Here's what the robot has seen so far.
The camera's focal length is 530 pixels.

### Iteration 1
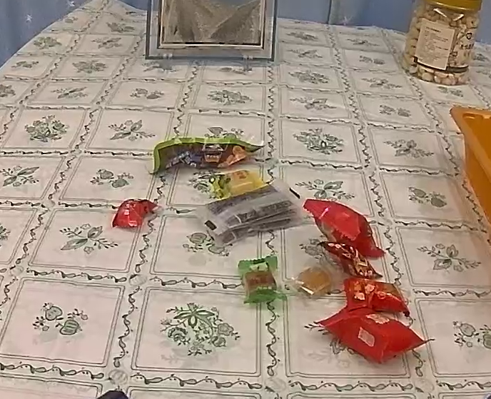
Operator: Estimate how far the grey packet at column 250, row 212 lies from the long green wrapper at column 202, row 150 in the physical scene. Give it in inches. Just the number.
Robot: 4.0
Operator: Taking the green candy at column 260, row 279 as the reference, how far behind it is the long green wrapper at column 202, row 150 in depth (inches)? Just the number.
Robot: 4.7

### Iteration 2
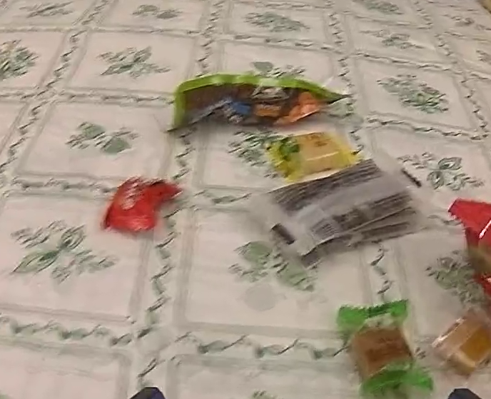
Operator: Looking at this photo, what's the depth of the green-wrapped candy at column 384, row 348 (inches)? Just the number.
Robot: 7.8

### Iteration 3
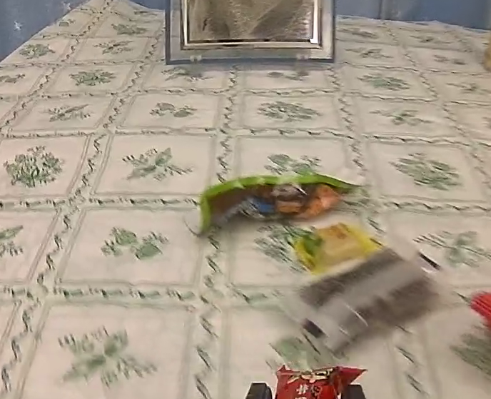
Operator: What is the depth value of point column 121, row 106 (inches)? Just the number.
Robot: 18.6
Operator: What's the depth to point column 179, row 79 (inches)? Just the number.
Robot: 20.5
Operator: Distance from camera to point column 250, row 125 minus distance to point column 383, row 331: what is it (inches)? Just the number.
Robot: 7.0

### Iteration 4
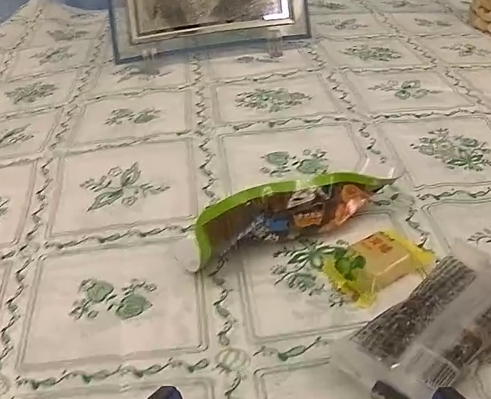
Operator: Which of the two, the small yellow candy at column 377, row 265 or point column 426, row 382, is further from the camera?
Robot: small yellow candy at column 377, row 265
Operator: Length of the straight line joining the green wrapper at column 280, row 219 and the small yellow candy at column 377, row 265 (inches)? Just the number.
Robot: 1.9
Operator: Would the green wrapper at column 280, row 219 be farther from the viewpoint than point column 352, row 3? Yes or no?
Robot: no
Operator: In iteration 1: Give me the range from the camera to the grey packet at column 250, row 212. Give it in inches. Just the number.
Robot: 17.1

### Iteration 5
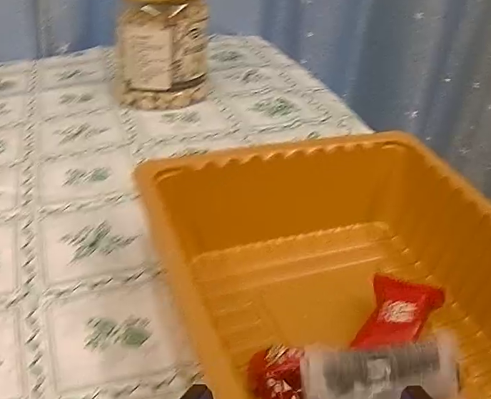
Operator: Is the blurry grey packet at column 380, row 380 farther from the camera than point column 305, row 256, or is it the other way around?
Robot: point column 305, row 256

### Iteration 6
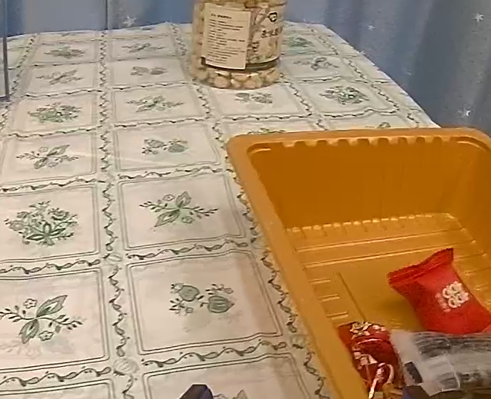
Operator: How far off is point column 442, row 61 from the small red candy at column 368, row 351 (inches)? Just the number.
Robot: 32.3
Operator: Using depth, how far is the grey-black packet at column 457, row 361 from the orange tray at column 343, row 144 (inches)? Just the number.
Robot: 6.8
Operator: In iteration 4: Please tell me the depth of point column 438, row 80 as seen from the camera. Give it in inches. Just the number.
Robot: 15.8
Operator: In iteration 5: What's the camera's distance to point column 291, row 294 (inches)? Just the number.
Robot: 13.3
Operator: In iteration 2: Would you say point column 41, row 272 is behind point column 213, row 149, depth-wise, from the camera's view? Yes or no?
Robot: no
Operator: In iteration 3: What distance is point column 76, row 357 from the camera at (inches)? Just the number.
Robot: 9.9
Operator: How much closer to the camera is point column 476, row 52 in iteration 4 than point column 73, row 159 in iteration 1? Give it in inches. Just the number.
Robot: 2.7
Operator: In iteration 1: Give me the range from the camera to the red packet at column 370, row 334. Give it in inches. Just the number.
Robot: 13.0
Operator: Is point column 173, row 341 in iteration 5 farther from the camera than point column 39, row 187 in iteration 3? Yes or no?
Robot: no
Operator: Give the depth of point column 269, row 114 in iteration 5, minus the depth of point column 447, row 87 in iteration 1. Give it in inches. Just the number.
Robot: -6.8
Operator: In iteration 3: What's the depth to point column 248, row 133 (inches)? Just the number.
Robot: 16.8
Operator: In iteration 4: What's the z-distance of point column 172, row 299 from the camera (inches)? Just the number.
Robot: 9.2
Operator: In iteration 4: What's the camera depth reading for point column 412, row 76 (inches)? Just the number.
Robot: 16.2
